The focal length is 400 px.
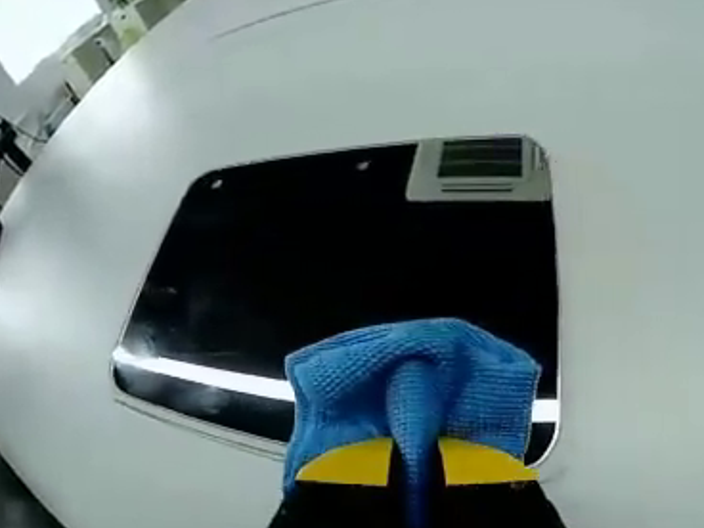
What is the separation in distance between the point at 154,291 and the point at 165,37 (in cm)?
72.4

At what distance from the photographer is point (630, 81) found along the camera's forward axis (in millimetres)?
193

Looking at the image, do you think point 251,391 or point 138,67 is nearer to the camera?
point 251,391

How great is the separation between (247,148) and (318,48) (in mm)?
143

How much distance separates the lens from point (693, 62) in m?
0.18

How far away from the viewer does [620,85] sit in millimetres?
193

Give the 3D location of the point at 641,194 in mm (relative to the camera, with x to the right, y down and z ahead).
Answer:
(136, -33, 152)

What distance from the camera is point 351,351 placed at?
113 mm

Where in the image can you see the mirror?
(335,276)

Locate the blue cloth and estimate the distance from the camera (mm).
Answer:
(410, 381), 107 mm

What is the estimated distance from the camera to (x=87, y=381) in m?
0.21

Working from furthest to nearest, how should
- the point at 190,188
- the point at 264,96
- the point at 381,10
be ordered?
the point at 381,10 → the point at 264,96 → the point at 190,188

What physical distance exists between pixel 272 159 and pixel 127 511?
22.8 centimetres

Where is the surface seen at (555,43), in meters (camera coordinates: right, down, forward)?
(0.147, -0.165, 0.237)

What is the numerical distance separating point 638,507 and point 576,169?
15.5 centimetres

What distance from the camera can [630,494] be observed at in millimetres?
96

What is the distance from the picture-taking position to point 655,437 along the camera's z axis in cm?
10.2

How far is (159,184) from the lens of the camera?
303 mm

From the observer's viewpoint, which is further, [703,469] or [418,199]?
[418,199]
